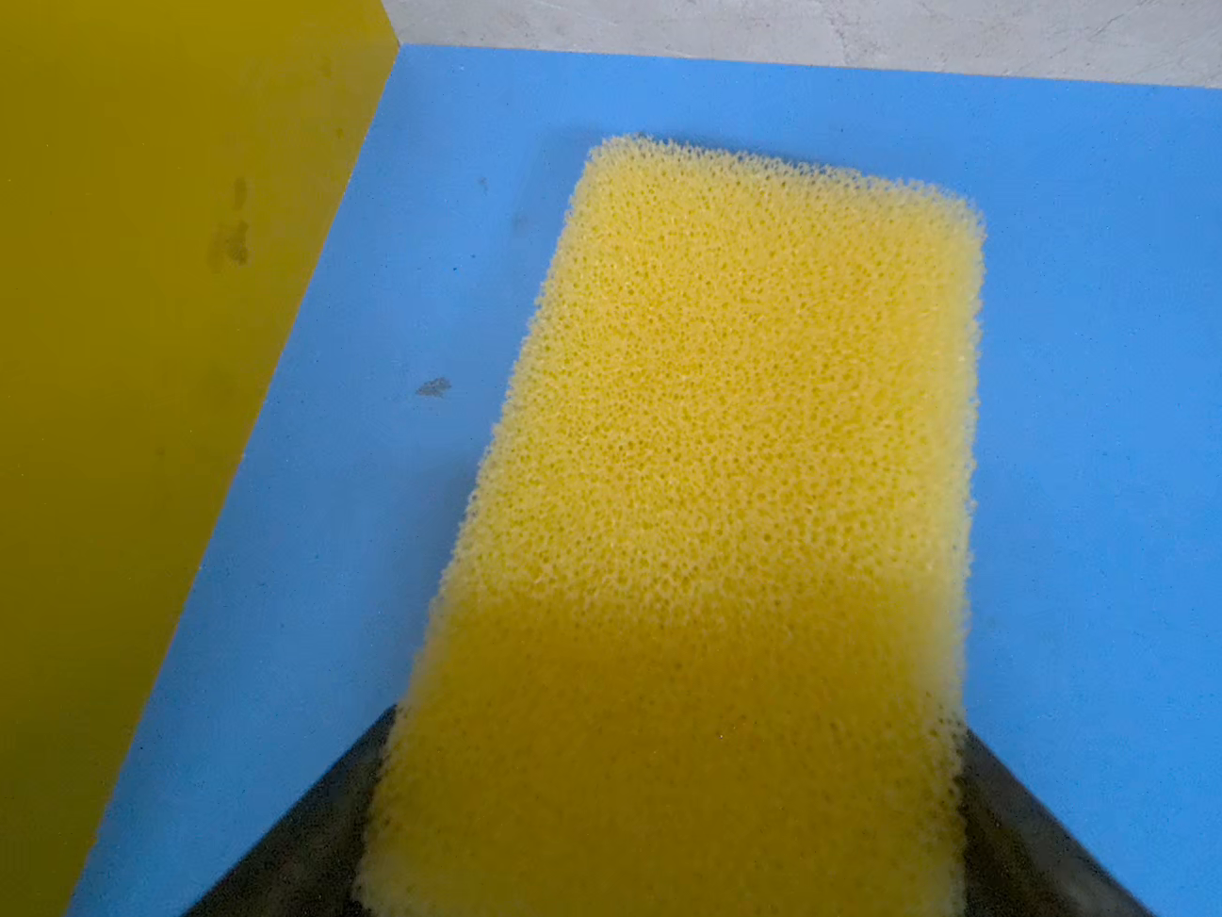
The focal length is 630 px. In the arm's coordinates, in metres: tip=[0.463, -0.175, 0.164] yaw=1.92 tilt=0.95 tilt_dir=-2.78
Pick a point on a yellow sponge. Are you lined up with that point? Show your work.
Yellow sponge: at (736, 451)
Going straight down, the gripper lands at: (656, 748)
Offset right in the picture ≈ 0.012 m
Offset up in the picture ≈ 0.035 m
Picture right, in the arm's axes = (cos(yaw), sin(yaw)) = (cos(1.92), sin(1.92)) = (-0.342, 0.940)
Picture up, in the arm's axes = (-sin(yaw), cos(yaw)) = (-0.940, -0.342)
Move = offset right × picture right + offset up × picture up = 0.012 × (-0.342, 0.940) + 0.035 × (-0.940, -0.342) = (-0.037, -0.001) m
New position = tip + move = (0.463, -0.175) + (-0.037, -0.001) = (0.426, -0.176) m
Length of the move = √((-0.037)² + (-0.001)²) = 0.037 m
Lined up (within 0.02 m)? 0.037 ≥ 0.02, so no
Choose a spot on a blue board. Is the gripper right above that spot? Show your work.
Blue board: at (1177, 532)
Going straight down, the gripper lands at: (656, 748)
Offset right in the picture ≈ 0.091 m
Offset up in the picture ≈ 0.031 m
Picture right, in the arm's axes = (cos(yaw), sin(yaw)) = (cos(1.92), sin(1.92)) = (-0.342, 0.940)
Picture up, in the arm's axes = (-sin(yaw), cos(yaw)) = (-0.940, -0.342)
Move = offset right × picture right + offset up × picture up = 0.091 × (-0.342, 0.940) + 0.031 × (-0.940, -0.342) = (-0.060, 0.075) m
New position = tip + move = (0.463, -0.175) + (-0.060, 0.075) = (0.403, -0.100) m
Length of the move = √((-0.060)² + 0.075²) = 0.096 m
Lined up (within 0.02 m)? 0.096 ≥ 0.02, so no
